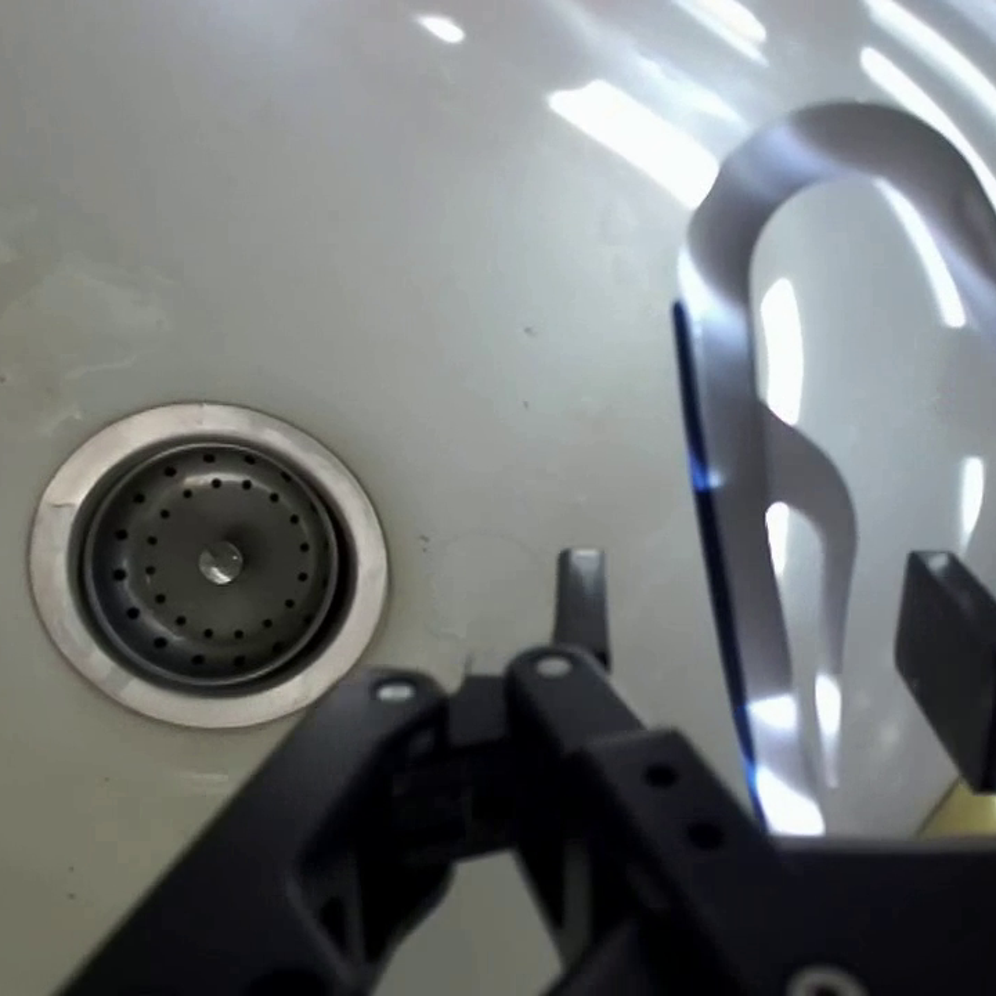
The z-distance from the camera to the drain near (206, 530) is 326 mm.
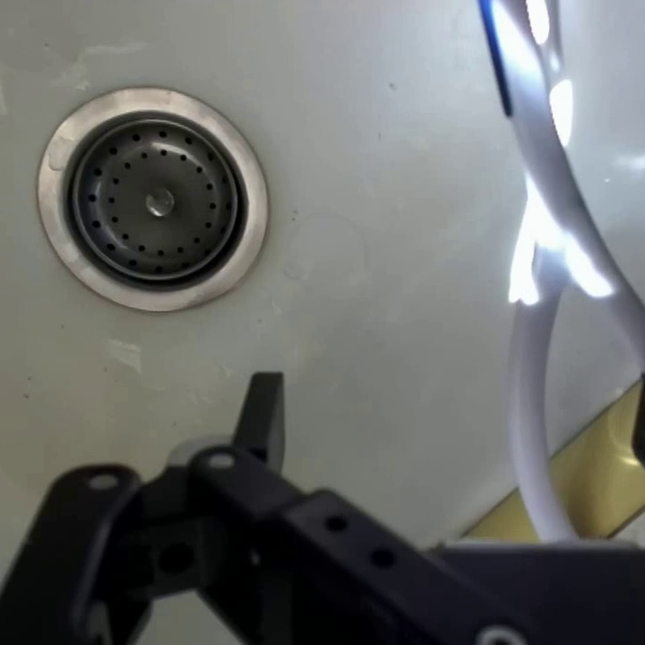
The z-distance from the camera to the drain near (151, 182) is 326 mm.
